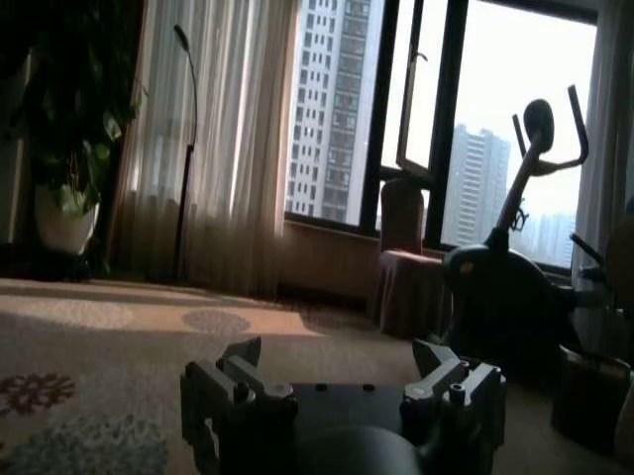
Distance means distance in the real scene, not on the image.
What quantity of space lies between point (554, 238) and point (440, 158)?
1.137m

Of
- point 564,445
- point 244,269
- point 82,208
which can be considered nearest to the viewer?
point 564,445

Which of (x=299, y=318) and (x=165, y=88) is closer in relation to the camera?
(x=299, y=318)

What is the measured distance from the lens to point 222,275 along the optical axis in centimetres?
249.4

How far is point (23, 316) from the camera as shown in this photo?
1304 millimetres

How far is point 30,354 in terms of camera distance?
3.437 feet

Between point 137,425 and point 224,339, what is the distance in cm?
67.0

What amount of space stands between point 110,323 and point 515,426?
169.3cm

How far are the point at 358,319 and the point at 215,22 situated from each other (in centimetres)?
205.2

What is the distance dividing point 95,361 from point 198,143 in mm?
1687

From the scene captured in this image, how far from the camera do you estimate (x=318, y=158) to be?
275.2 cm

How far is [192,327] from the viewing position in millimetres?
1565

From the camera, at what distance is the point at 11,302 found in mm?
1406

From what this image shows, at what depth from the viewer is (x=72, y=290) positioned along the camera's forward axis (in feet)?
5.629

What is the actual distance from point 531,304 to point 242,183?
204.4 centimetres

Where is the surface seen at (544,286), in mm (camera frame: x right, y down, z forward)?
(1305, 203, 1857)

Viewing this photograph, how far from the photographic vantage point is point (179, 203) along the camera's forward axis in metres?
2.518

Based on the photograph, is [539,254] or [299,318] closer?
[299,318]

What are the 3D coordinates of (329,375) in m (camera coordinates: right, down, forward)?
(0.037, 0.422, 1.336)

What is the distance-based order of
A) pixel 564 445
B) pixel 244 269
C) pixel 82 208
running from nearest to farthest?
1. pixel 564 445
2. pixel 82 208
3. pixel 244 269

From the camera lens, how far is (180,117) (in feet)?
8.293

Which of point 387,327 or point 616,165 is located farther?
point 616,165

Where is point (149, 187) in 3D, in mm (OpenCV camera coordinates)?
(-1342, -310, 2511)
